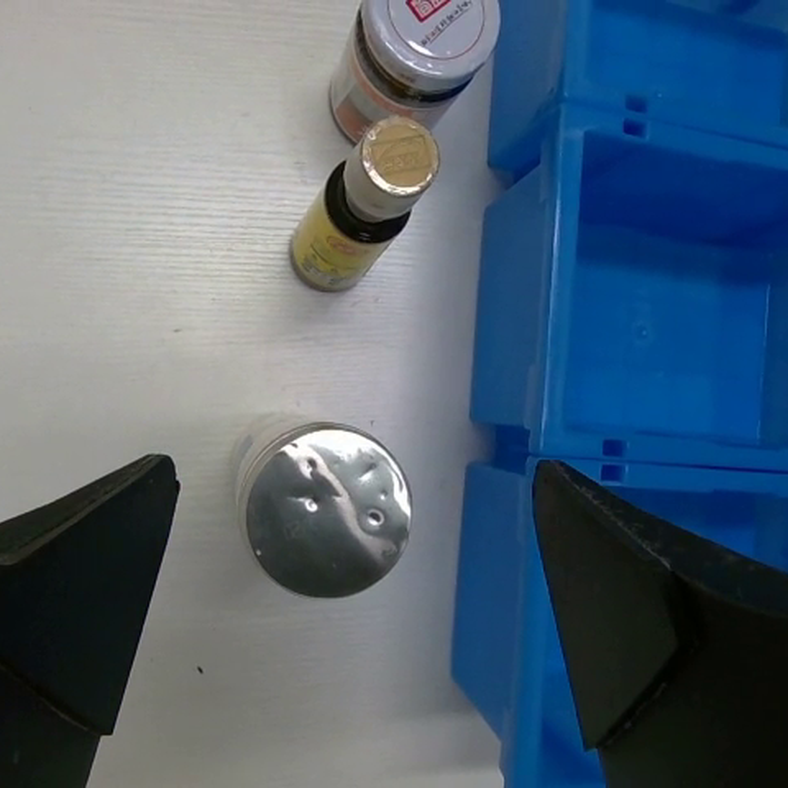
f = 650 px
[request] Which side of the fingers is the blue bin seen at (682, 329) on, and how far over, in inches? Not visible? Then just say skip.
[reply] right 8 inches
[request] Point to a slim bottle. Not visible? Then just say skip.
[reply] (361, 204)
